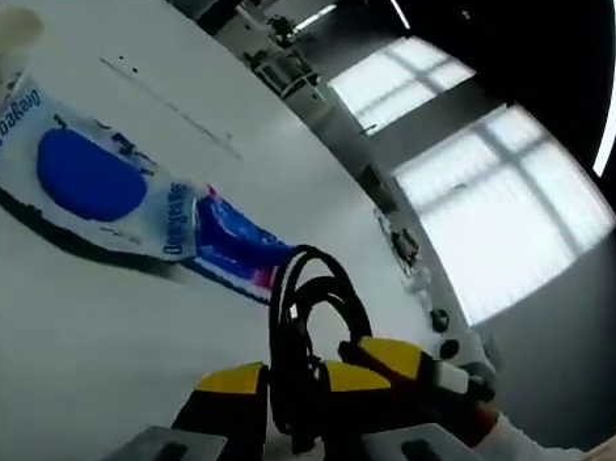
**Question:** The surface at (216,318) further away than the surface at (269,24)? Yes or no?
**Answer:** No

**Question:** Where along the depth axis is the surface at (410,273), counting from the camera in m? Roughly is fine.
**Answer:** 1.4 meters, roughly.

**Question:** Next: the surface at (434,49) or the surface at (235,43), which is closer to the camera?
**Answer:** The surface at (235,43).

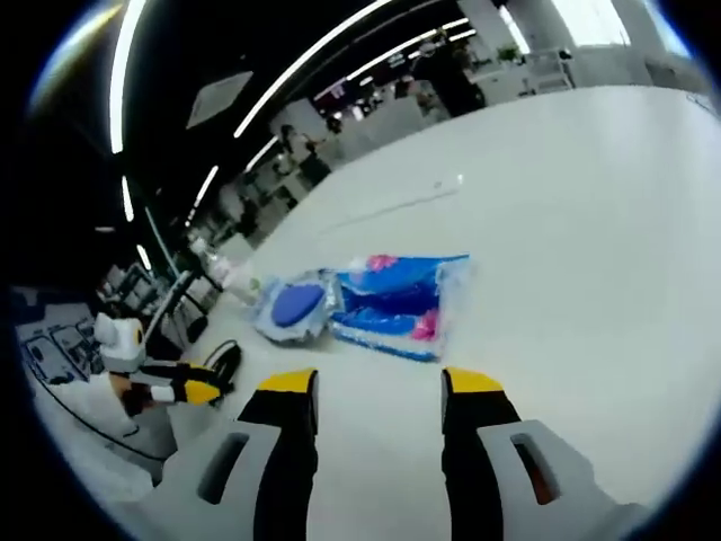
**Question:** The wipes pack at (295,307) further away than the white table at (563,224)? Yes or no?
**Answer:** Yes

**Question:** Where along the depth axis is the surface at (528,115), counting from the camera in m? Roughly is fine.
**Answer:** 0.4 meters, roughly.

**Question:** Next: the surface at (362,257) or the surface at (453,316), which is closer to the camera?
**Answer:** The surface at (453,316).

